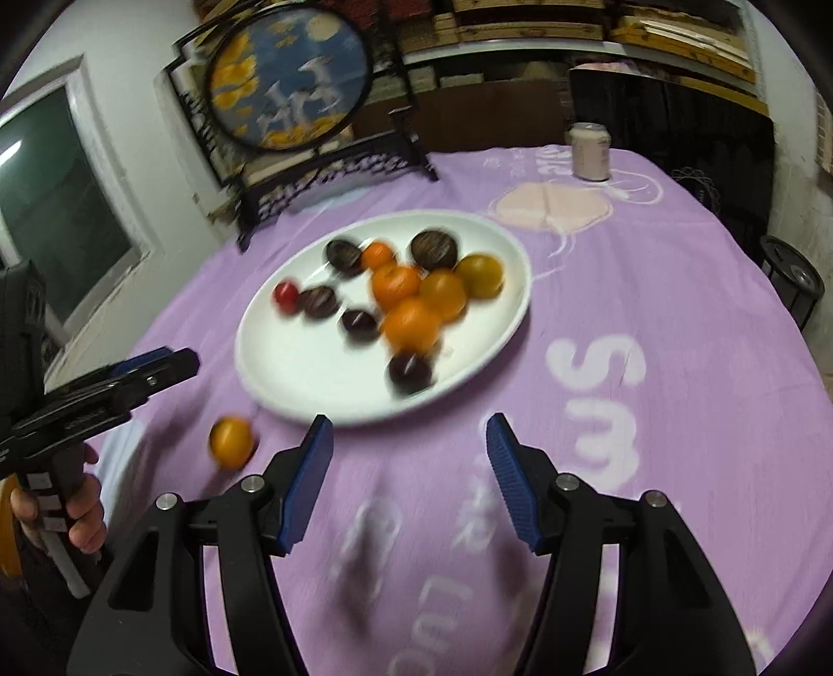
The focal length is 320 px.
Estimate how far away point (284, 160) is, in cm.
118.6
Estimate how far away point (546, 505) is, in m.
0.069
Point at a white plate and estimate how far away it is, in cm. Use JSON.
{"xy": [299, 367], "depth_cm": 25.1}
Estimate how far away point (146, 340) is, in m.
0.389
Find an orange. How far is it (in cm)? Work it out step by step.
Position in the image: (412, 325)
Endpoints: (392, 348), (431, 310)
Size in pixels = sqrt((431 - 392)**2 + (348 - 310)**2) = 54 px
Real size ~ 3.6 cm
Distance from the camera = focal length * real size / size in pixels = 320 * 3.6 / 54 = 21.3 cm
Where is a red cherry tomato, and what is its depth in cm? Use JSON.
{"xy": [285, 294], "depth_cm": 28.6}
